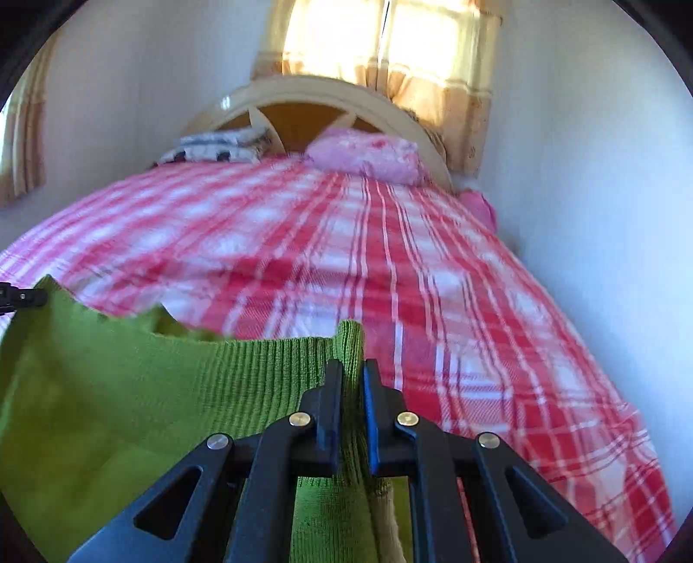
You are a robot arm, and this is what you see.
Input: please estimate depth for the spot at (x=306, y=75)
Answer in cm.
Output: about 113.0 centimeters
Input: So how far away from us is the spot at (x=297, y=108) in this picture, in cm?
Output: about 125.1 centimeters
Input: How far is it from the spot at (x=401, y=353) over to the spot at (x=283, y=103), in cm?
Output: about 161.9 centimeters
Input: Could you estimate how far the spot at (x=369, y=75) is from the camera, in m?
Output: about 1.151 meters
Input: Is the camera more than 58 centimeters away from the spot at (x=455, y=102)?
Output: yes
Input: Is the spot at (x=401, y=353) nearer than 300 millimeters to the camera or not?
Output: yes
